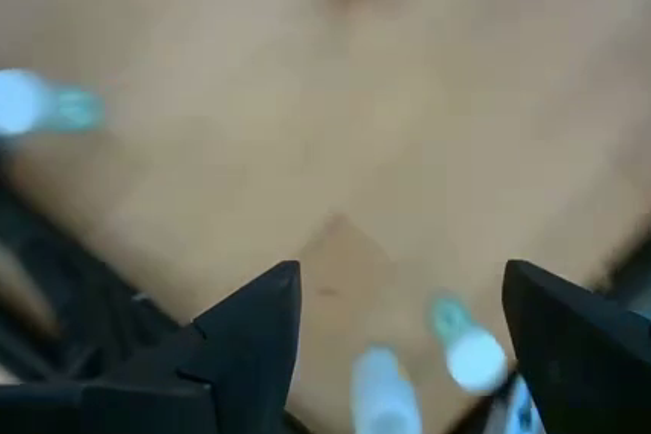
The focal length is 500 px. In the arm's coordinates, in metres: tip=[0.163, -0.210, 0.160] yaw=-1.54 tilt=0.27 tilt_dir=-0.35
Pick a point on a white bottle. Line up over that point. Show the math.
White bottle: at (388, 425)
Spot straight below the gripper: (341, 204)
Gap right in the picture ≈ 0.018 m
Gap up in the picture ≈ -0.102 m
Picture right, in the arm's axes = (cos(yaw), sin(yaw)) = (cos(-1.54), sin(-1.54)) = (0.031, -1.000)
Picture up, in the arm's axes = (-sin(yaw), cos(yaw)) = (1.000, 0.031)
Move = gap right × picture right + gap up × picture up = 0.018 × (0.031, -1.000) + (-0.102) × (1.000, 0.031) = (-0.101, -0.021) m
Goal = tip + move = (0.163, -0.210) + (-0.101, -0.021) = (0.062, -0.231) m
Length of the move = √((-0.101)² + (-0.021)²) = 0.103 m
Already lined up (within 0.02 m)? 0.103 ≥ 0.02, so no
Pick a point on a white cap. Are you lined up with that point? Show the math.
White cap: at (476, 354)
Spot straight below the gripper: (341, 204)
Gap right in the picture ≈ 0.058 m
Gap up in the picture ≈ -0.064 m
Picture right, in the arm's axes = (cos(yaw), sin(yaw)) = (cos(-1.54), sin(-1.54)) = (0.031, -1.000)
Picture up, in the arm's axes = (-sin(yaw), cos(yaw)) = (1.000, 0.031)
Move = gap right × picture right + gap up × picture up = 0.058 × (0.031, -1.000) + (-0.064) × (1.000, 0.031) = (-0.062, -0.060) m
Goal = tip + move = (0.163, -0.210) + (-0.062, -0.060) = (0.101, -0.270) m
Length of the move = √((-0.062)² + (-0.060)²) = 0.086 m
Lined up (within 0.02 m)? 0.086 ≥ 0.02, so no
